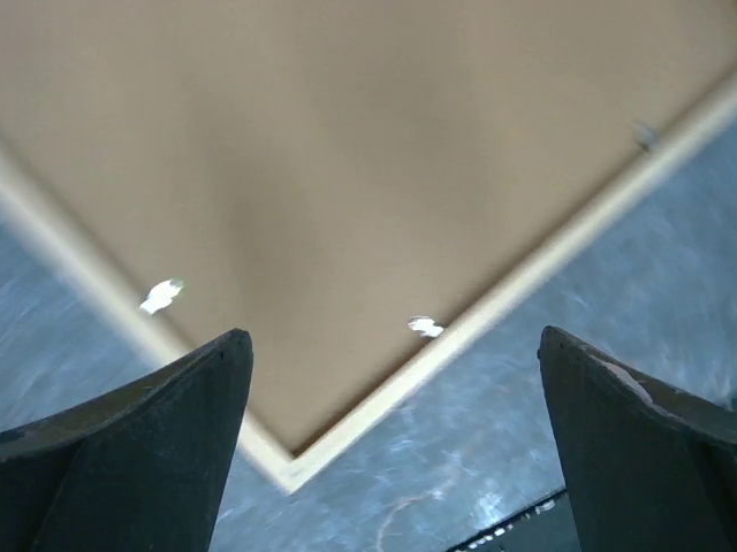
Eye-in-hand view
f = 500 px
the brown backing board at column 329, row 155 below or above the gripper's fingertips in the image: Above.
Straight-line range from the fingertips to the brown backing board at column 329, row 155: 16 cm.
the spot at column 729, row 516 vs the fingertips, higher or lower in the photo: Lower.
